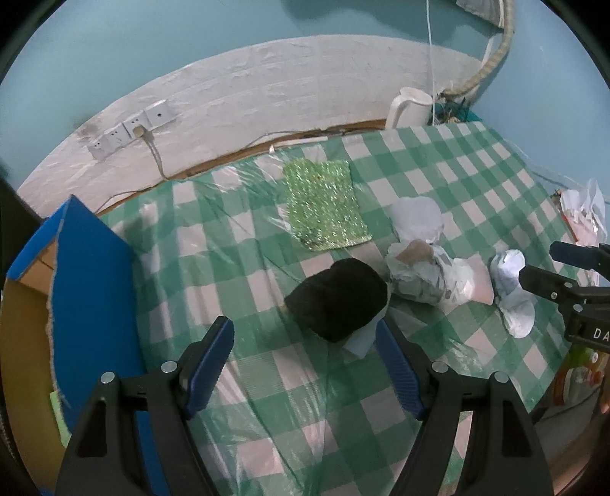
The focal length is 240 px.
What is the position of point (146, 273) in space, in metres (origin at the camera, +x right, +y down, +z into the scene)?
(-0.167, 0.017, 0.209)

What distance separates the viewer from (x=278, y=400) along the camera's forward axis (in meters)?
0.158

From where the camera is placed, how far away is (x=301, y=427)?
0.485 feet

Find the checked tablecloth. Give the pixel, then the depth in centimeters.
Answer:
(236, 267), 20.8 centimeters

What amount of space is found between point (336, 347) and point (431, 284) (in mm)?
93

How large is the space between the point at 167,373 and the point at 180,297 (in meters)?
0.135

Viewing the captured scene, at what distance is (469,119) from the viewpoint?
77.0 centimetres

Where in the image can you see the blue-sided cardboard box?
(92, 290)

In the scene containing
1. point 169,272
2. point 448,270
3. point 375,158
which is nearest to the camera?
point 448,270

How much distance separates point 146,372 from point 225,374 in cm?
9.1

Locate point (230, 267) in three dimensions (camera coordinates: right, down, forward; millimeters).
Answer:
(-67, 9, 207)

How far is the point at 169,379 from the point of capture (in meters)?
0.063

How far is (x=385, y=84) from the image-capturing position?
0.660 m

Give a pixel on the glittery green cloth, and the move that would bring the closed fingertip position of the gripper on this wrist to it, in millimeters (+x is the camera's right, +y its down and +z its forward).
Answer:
(324, 204), offset (22, -88, 101)

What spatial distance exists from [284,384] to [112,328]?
158 millimetres

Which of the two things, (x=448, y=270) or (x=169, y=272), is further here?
(x=169, y=272)

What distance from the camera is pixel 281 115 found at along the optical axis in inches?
27.67

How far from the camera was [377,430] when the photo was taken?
0.147 metres

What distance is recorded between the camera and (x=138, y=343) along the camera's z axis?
0.176 m

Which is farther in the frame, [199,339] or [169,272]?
[169,272]
